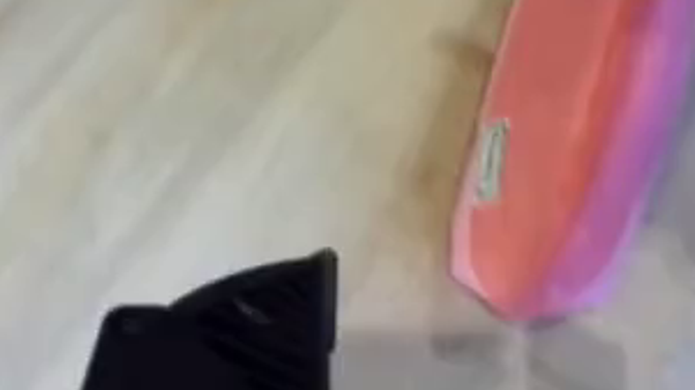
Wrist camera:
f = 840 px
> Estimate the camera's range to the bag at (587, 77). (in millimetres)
Approximately 326 mm.
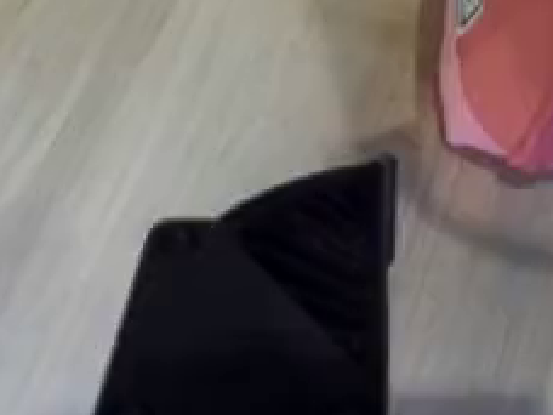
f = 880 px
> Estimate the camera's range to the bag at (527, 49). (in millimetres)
Approximately 271 mm.
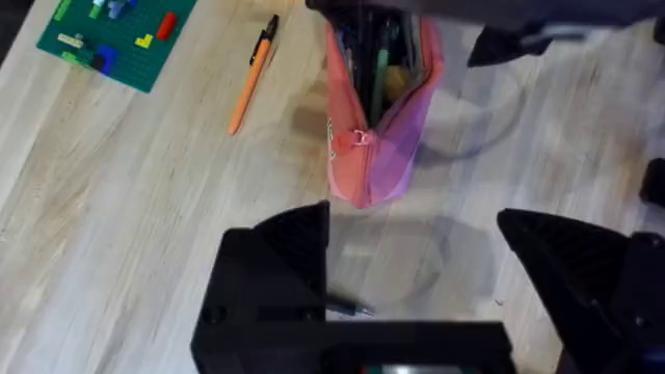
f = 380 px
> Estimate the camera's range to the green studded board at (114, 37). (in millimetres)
Approximately 448 mm.
